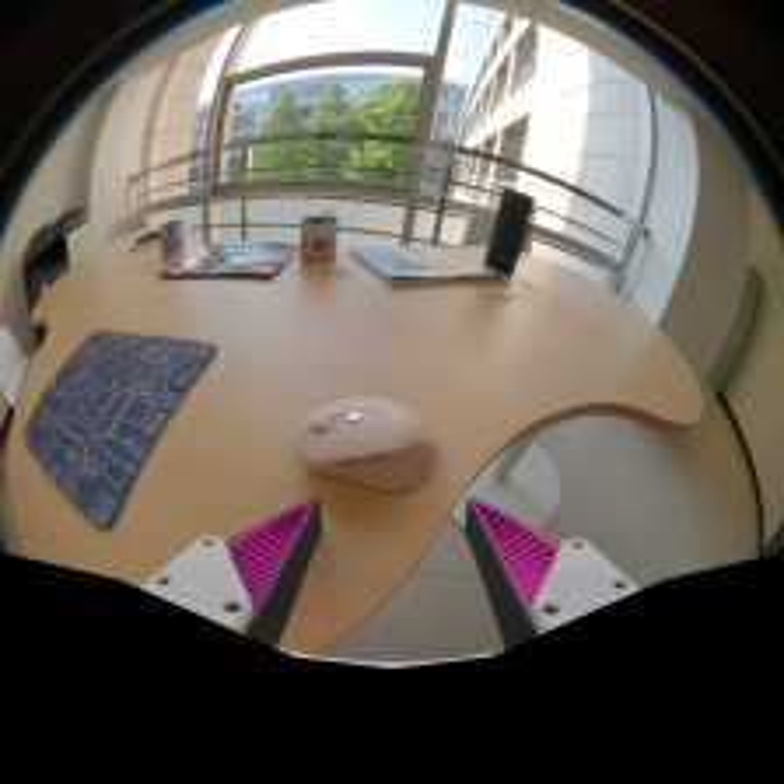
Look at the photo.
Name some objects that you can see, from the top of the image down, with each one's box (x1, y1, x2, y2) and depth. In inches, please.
1. small can: [301, 217, 340, 262], 19.8 in
2. small can: [158, 220, 186, 262], 22.1 in
3. magazine: [158, 242, 298, 280], 21.1 in
4. magazine: [350, 245, 504, 284], 22.3 in
5. beige computer mouse: [301, 396, 441, 490], 8.5 in

